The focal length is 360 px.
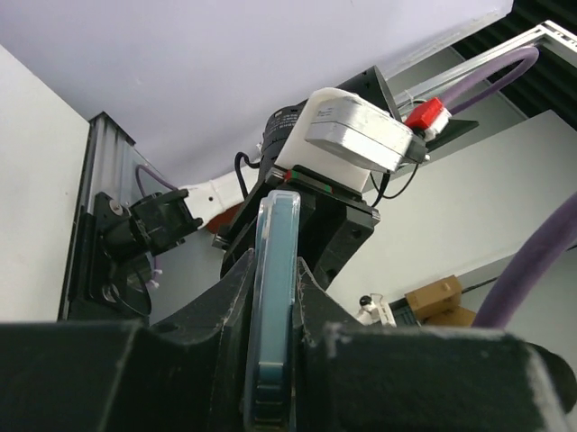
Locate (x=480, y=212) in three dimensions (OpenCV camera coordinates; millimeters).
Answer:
(1290, -47, 2337)

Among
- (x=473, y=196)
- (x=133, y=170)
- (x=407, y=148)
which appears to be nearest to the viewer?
(x=407, y=148)

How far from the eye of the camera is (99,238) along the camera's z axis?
524 mm

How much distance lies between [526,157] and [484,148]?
279 millimetres

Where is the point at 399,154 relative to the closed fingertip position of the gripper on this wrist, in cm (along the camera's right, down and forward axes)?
(6.0, -4.9, 2.3)

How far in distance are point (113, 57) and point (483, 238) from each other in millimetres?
2281

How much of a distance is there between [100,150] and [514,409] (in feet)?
2.369

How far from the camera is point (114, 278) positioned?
51.7cm

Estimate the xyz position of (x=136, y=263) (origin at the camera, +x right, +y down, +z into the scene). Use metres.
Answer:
(-0.248, 0.072, 0.583)

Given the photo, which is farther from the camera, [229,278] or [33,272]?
[33,272]

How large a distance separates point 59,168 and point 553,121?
3.070 metres

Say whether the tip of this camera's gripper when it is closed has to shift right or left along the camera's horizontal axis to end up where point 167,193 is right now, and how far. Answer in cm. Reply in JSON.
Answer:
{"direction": "left", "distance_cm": 16.2}

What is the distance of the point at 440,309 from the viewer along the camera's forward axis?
2157 millimetres

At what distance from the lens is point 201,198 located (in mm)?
514

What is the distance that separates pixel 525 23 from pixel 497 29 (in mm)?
307

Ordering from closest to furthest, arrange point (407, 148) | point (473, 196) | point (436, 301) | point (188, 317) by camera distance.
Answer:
point (188, 317) → point (407, 148) → point (436, 301) → point (473, 196)

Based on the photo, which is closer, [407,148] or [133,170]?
[407,148]

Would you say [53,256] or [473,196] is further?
[473,196]

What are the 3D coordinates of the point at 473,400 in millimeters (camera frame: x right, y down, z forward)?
(16, 16, 30)

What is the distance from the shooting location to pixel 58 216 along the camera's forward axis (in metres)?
0.480

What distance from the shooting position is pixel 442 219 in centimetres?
240.9

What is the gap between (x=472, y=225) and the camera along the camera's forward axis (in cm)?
231.0

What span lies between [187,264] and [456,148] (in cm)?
258.0

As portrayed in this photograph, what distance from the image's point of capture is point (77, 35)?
1.916ft

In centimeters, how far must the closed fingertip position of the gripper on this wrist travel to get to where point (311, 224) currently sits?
8.0

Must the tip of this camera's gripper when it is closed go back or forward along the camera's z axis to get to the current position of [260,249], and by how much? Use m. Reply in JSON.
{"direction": "back", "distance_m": 0.045}

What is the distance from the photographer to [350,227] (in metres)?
0.211
